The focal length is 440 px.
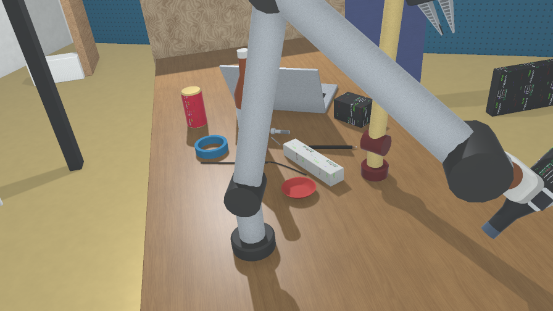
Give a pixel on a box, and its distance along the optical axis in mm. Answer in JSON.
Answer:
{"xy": [313, 162], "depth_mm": 1142}

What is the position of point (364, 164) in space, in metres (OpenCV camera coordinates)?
(0.222, 0.023, 1.121)

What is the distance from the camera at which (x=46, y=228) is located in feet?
7.317

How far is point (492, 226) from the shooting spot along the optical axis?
0.801m

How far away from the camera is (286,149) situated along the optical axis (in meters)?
1.229

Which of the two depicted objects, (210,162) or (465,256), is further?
(210,162)

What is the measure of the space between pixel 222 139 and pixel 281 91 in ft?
0.828

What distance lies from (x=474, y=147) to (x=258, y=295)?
1.651 feet

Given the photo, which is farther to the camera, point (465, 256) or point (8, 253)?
point (8, 253)

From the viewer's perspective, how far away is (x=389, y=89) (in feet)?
1.839

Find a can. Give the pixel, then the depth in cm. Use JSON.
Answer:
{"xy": [194, 107], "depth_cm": 139.0}

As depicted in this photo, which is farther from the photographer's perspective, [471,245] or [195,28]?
[195,28]

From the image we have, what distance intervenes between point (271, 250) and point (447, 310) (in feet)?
1.152

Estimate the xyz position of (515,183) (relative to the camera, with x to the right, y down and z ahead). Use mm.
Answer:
(336, 40, 625)

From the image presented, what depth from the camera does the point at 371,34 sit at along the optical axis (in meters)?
2.773

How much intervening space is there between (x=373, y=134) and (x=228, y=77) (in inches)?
21.96

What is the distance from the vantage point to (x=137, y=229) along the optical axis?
2161 mm

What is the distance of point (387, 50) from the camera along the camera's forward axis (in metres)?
0.975

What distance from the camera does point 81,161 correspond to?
8.824 ft
